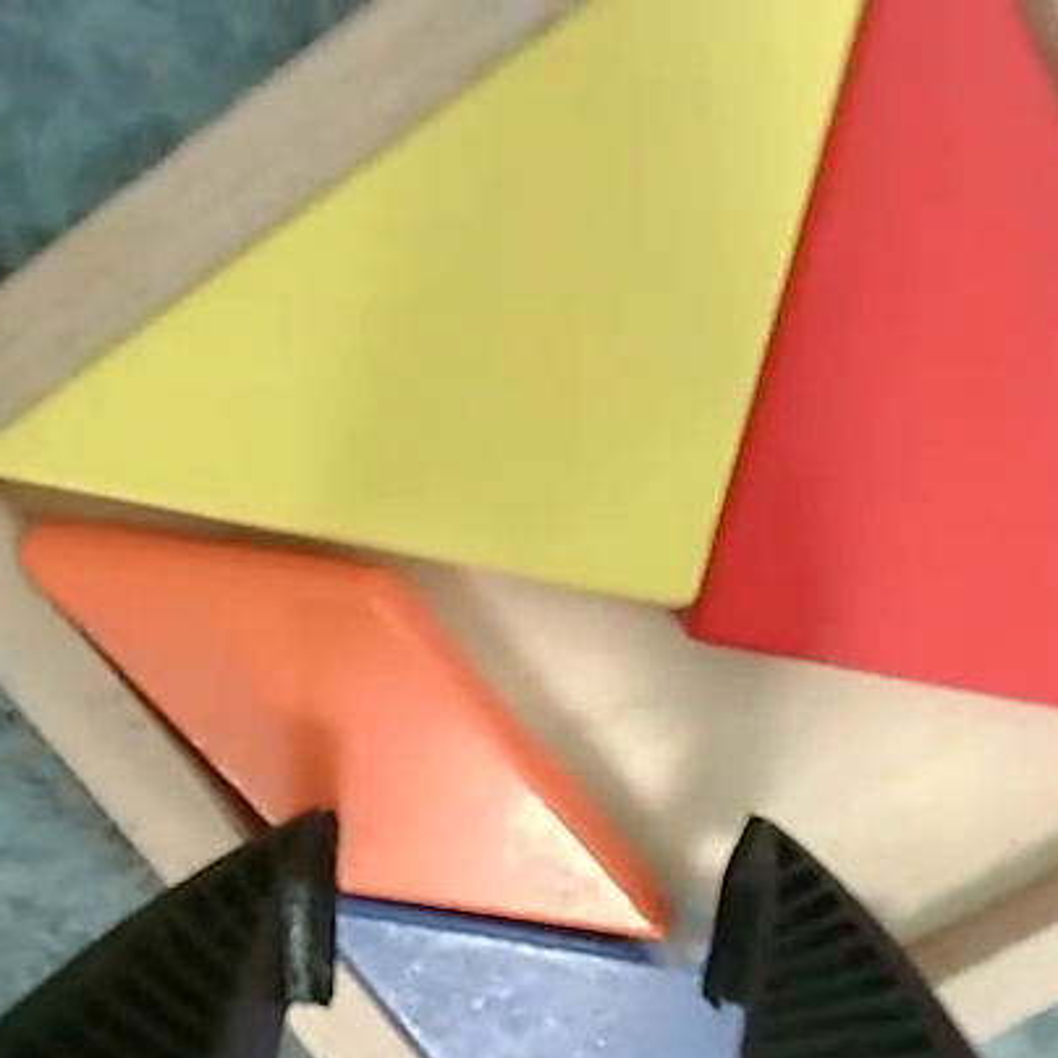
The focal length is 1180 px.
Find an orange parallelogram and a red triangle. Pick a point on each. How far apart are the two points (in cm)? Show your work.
Orange parallelogram: at (354, 705), depth: about 11.6 cm
Red triangle: at (980, 394), depth: about 10.6 cm
Gap across the image: about 6.3 cm
Depth gap = 11.6 - 10.6 = 1.0 cm
Total distance = sqrt(gap across the image^2 + depth gap^2) = sqrt(6.3^2 + 1.0^2) = 6.4 cm
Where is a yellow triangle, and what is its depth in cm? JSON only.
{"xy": [532, 315], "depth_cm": 10.3}
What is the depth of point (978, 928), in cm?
13.0
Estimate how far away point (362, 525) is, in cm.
10.9
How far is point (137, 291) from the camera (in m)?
0.10
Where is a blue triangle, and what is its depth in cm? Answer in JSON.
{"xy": [551, 1035], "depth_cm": 12.8}
